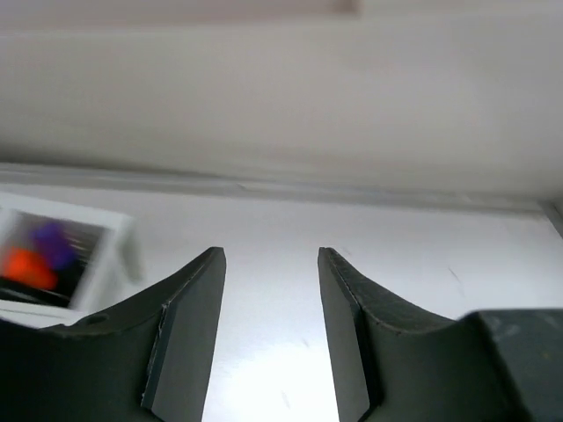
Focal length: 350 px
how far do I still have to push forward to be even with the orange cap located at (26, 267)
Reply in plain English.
The forward distance from the fingertips along the tool axis to the orange cap located at (26, 267) is 6.1 cm.
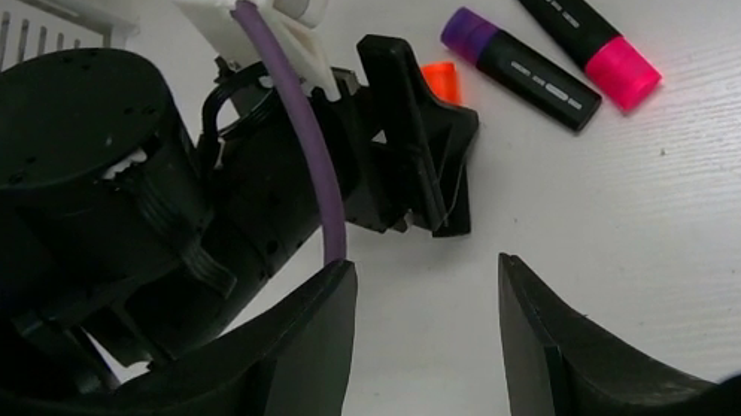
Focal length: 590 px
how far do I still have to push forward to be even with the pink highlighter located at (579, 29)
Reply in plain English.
The forward distance from the fingertips along the tool axis to the pink highlighter located at (579, 29) is 19.3 cm.
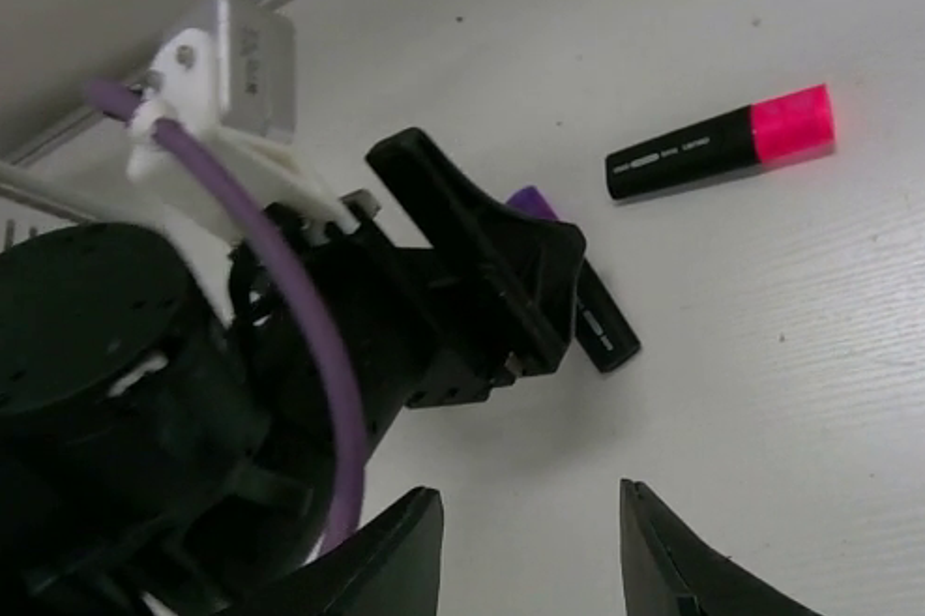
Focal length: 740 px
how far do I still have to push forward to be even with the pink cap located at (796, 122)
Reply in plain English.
The forward distance from the fingertips along the tool axis to the pink cap located at (796, 122) is 21.2 cm.
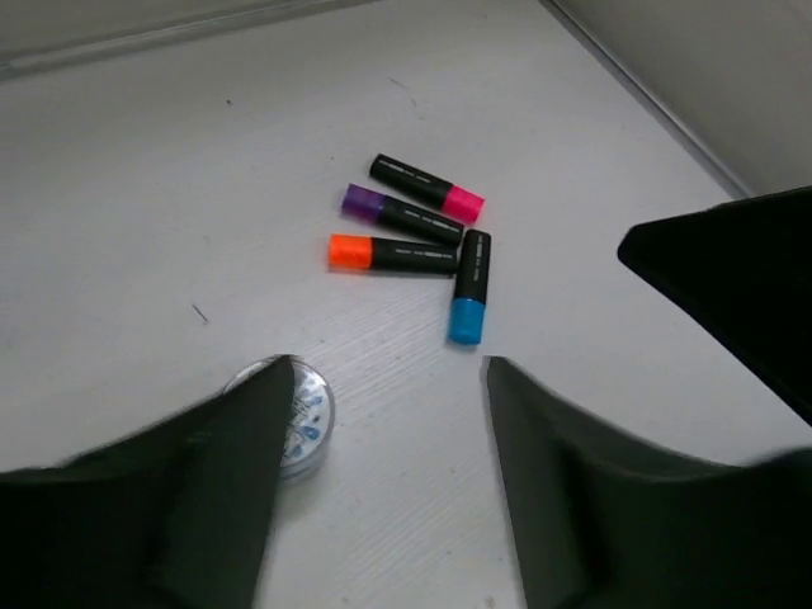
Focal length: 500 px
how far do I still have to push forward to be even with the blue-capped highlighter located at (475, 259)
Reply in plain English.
The forward distance from the fingertips along the tool axis to the blue-capped highlighter located at (475, 259) is 21.1 cm.
